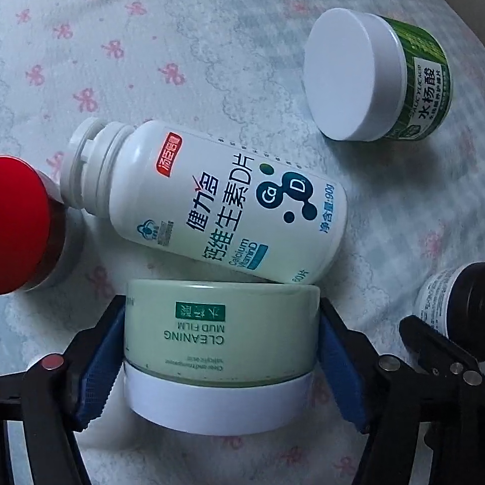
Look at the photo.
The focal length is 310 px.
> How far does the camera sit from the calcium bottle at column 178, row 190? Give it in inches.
around 3.7 inches
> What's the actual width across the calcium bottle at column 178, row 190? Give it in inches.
around 1.7 inches
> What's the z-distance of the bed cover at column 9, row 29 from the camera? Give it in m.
around 0.135 metres
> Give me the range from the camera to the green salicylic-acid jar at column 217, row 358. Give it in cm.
around 7.3 centimetres
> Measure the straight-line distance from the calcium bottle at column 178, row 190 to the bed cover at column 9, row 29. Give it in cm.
around 17.5 centimetres
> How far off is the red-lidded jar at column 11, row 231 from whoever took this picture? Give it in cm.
around 8.9 centimetres
